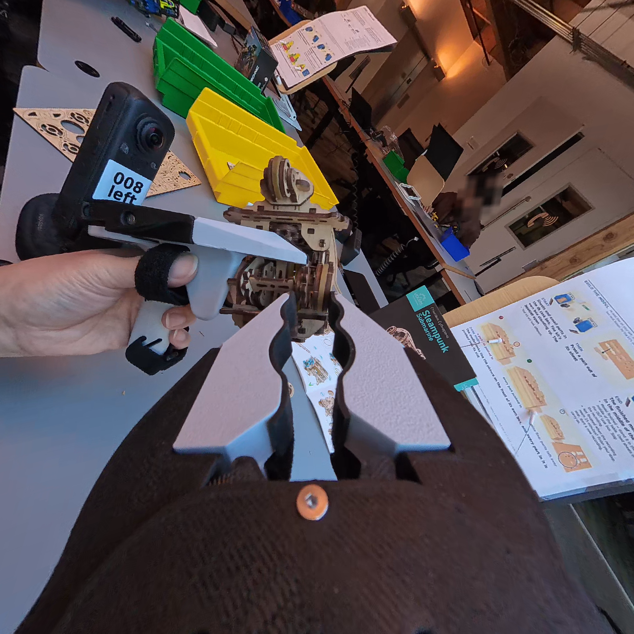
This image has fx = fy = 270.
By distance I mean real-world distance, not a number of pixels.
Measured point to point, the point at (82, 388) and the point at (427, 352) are 49 centimetres apart.
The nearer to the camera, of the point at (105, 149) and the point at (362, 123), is the point at (105, 149).
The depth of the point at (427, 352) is 49 centimetres.
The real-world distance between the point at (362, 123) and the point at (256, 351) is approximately 276 centimetres.
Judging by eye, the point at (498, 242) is 412 centimetres from the camera.
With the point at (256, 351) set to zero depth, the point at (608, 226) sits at 193 centimetres.
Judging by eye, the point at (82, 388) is 25 centimetres from the camera.
